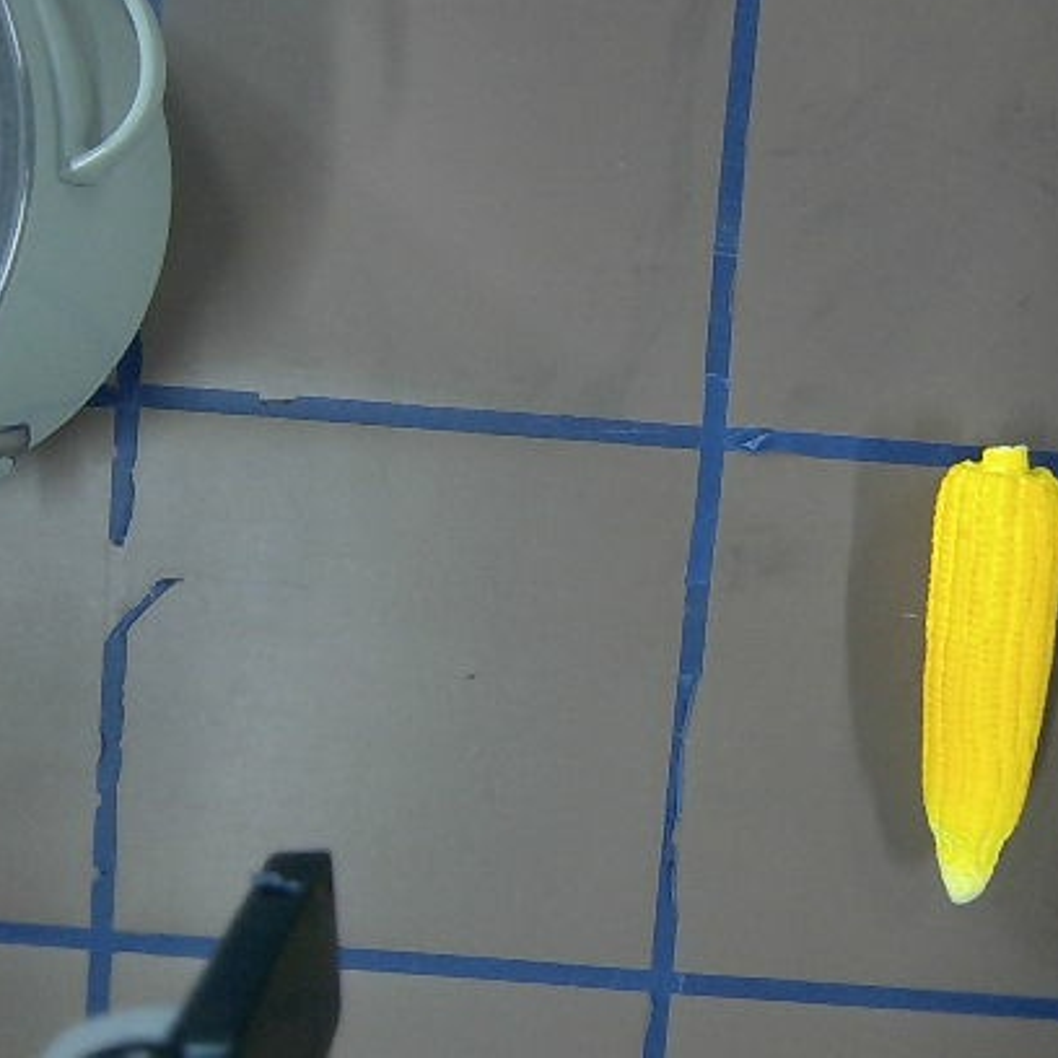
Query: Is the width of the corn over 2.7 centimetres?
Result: yes
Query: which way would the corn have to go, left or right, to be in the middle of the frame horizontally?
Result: left
